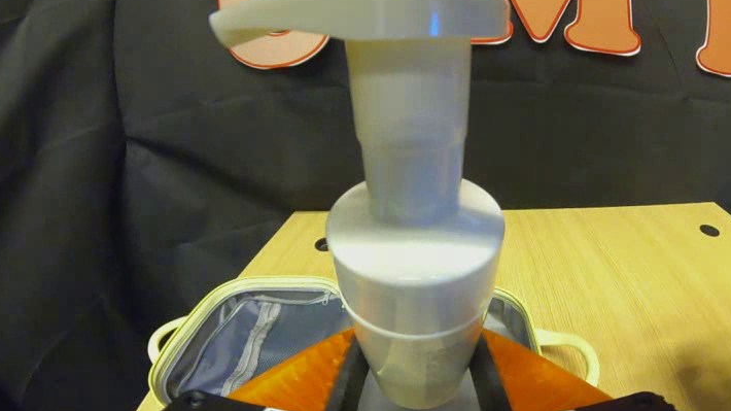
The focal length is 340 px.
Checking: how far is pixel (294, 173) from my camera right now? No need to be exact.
Approximately 72 cm.

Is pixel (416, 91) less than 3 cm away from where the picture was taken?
No.

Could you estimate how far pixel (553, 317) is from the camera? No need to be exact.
Approximately 42 cm.

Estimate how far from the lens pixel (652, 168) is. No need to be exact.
Approximately 55 cm.

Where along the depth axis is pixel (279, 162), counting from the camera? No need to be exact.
Approximately 70 cm.

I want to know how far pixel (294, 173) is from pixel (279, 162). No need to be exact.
Approximately 4 cm.

